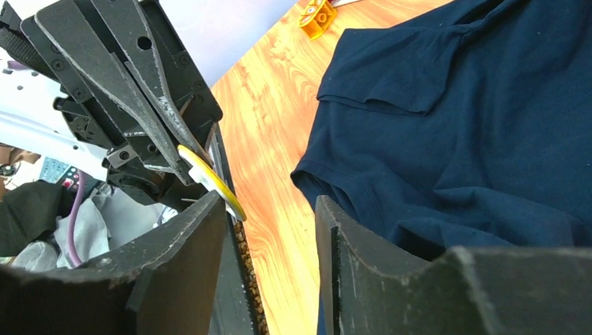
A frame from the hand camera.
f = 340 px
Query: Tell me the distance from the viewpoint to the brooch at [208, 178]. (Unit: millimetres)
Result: approximately 155 millimetres
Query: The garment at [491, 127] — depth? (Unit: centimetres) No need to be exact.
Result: approximately 29 centimetres
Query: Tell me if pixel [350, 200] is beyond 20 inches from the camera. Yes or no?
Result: no
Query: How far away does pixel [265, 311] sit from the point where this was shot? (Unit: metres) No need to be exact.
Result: approximately 0.36 metres
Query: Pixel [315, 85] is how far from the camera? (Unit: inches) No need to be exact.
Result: approximately 19 inches
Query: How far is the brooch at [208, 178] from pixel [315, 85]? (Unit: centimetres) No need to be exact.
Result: approximately 36 centimetres
